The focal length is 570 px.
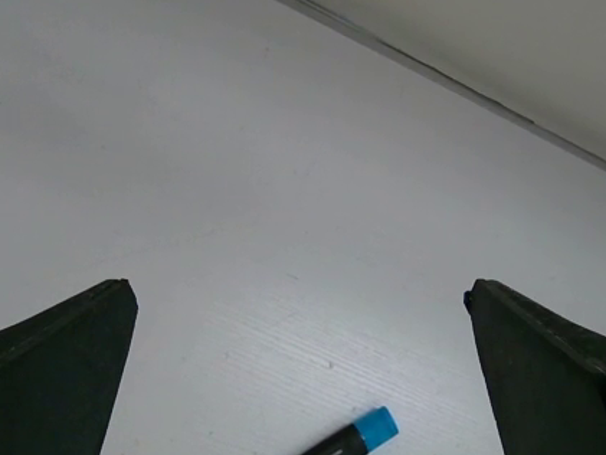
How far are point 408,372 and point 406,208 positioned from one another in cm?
15.8

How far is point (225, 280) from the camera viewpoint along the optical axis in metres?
0.476

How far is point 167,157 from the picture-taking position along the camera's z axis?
499 mm

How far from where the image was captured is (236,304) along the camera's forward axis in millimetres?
472

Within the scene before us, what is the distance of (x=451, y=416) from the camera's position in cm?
49.1

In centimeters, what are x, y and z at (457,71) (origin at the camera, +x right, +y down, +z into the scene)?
(17.5, -17.7, 63.1)

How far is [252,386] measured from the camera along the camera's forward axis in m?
0.453

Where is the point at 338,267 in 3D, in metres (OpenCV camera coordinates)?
(0.033, 0.036, 0.510)

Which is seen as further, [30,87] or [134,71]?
[134,71]

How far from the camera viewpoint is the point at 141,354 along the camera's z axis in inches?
17.25

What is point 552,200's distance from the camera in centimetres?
60.9

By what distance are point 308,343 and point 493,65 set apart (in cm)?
36.4

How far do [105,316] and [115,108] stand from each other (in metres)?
0.406

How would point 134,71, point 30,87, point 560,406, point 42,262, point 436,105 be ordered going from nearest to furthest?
point 560,406 → point 42,262 → point 30,87 → point 134,71 → point 436,105

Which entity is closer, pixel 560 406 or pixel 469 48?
pixel 560 406

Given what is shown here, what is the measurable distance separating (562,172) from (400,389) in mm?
324

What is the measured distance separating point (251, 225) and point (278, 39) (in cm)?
20.6

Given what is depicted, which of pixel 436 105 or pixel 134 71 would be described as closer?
pixel 134 71

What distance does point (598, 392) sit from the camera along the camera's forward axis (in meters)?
0.081

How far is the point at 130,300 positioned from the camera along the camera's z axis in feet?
0.498

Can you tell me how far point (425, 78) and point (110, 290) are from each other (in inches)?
21.34

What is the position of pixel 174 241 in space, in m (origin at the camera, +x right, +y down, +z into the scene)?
(-0.107, 0.011, 0.476)

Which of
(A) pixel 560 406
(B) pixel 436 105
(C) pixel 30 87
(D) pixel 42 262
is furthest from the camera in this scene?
(B) pixel 436 105
